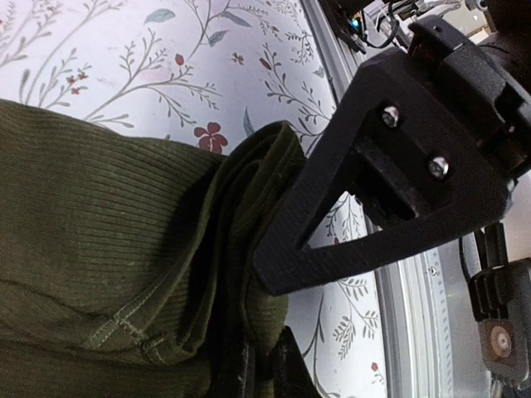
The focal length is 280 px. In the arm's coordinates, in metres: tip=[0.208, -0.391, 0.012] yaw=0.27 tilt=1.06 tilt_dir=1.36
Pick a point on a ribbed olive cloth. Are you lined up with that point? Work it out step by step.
Ribbed olive cloth: at (109, 249)
Spot straight below the gripper: (242, 335)
Gap right in the image: about -0.057 m
Gap up in the image: about 0.024 m
Image right, in the arm's axes = (cos(yaw), sin(yaw)) = (cos(0.27), sin(0.27)) = (0.964, 0.267)
Image up, in the arm's axes = (-sin(yaw), cos(yaw)) = (-0.267, 0.964)
Move = gap right * image right + gap up * image up = -0.057 * (0.964, 0.267) + 0.024 * (-0.267, 0.964) = (-0.061, 0.008) m
Goal = tip + move = (0.208, -0.391) + (-0.061, 0.008) = (0.147, -0.383) m
Length of the move = sqrt((-0.061)^2 + 0.008^2) = 0.062 m
Lined up (within 0.02 m)? 0.062 >= 0.02, so no
